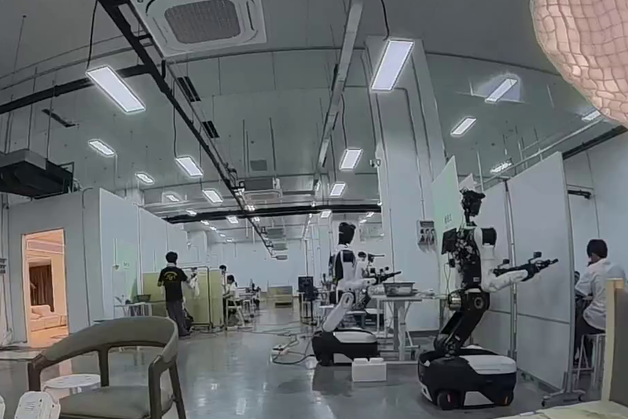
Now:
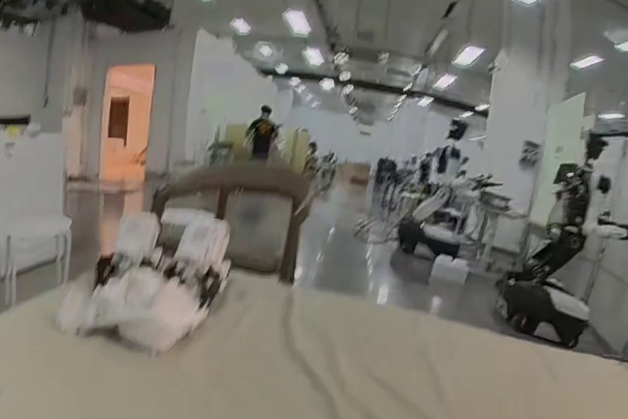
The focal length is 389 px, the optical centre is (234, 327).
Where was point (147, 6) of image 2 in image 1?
[50, 171]
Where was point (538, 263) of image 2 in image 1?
[447, 335]
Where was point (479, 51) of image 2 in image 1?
[358, 150]
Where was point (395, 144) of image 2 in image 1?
[311, 261]
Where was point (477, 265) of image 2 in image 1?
[398, 355]
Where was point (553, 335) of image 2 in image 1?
[482, 400]
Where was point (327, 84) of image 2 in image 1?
[233, 219]
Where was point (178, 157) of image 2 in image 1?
[98, 316]
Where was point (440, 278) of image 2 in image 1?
[361, 381]
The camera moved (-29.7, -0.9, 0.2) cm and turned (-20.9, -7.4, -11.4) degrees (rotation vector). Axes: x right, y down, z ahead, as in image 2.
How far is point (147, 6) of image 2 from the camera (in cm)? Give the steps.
Match in image 1: (50, 171)
Lens distortion: too large to triangulate
Depth by eye: about 504.8 cm
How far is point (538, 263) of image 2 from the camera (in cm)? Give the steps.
Match in image 1: (447, 335)
Lens distortion: too large to triangulate
Depth by eye: about 221.4 cm
